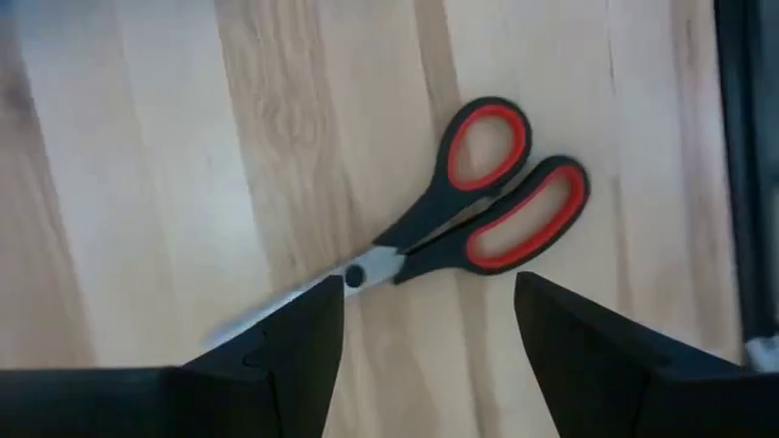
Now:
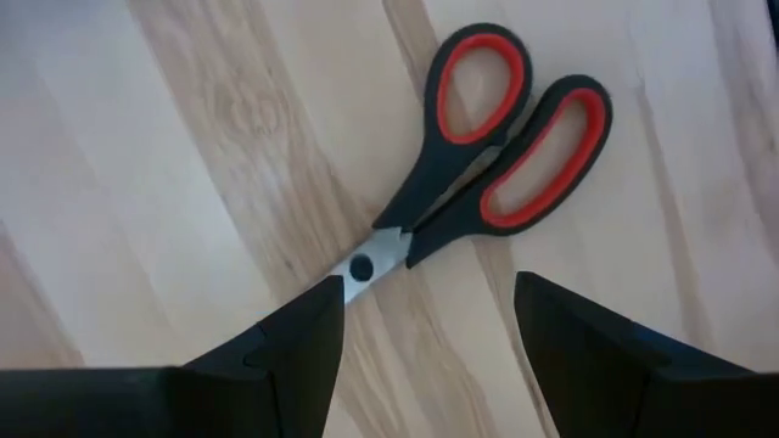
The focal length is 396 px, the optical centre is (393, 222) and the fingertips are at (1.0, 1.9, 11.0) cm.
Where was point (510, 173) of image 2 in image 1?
[497, 222]
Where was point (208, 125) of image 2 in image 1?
[253, 123]
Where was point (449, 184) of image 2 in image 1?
[445, 220]
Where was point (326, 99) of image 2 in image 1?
[359, 126]
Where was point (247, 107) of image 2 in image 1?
[291, 118]
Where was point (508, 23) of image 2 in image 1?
[519, 102]
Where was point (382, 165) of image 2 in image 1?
[393, 191]
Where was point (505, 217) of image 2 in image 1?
[486, 258]
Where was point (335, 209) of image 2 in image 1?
[344, 220]
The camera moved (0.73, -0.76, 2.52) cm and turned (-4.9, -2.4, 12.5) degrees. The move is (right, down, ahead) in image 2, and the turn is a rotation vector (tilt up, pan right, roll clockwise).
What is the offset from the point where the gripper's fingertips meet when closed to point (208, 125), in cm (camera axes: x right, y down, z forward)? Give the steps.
In image 1: (253, 123)
Lens distortion: small
With the camera's turn undone = (253, 123) rotated by (4.9, 2.4, -12.5) degrees = (247, 120)
Disparity in x = 247 - 208 = 39 px
Pixels from centre = 247 - 393 = -146 px
Depth = (focal length * move right - pixels from centre * move ahead) / disparity = (396 * 0.73 - (-146) * 2.52) / 39 = (289.08 - (-367.92)) / 39 = 657 / 39 = 16.8 cm
Right of the camera = (x - centre x) * depth / focal length = (208 - 393) * 16.8 / 396 = -7.8 cm
Down from the camera = (y - centre y) * depth / focal length = (125 - 222) * 16.8 / 396 = -4.1 cm
Offset = (right, down, depth) - fingertips = (-7.8, -4.1, 16.8) - (1.0, 1.9, 11.0) = (-8.8, -6.0, 5.8) cm
Would closing now pinch that exact spot? no
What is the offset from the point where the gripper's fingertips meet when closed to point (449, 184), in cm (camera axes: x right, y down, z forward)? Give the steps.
In image 1: (445, 220)
Lens distortion: small
With the camera's turn undone = (445, 220) rotated by (4.9, 2.4, -12.5) degrees = (457, 173)
Disparity in y = 173 - 184 = -11 px
Pixels from centre = 173 - 222 = -49 px
Depth = (focal length * move down - pixels from centre * move ahead) / disparity = (396 * (-0.76) - (-49) * 2.52) / (-11) = (-300.96 - (-123.48)) / (-11) = -177.48 / (-11) = 16.1 cm
Right of the camera = (x - centre x) * depth / focal length = (449 - 393) * 16.1 / 396 = 2.3 cm
Down from the camera = (y - centre y) * depth / focal length = (184 - 222) * 16.1 / 396 = -1.5 cm
Offset = (right, down, depth) - fingertips = (2.3, -1.5, 16.1) - (1.0, 1.9, 11.0) = (1.3, -3.4, 5.1) cm
Would closing now pinch that exact spot? no
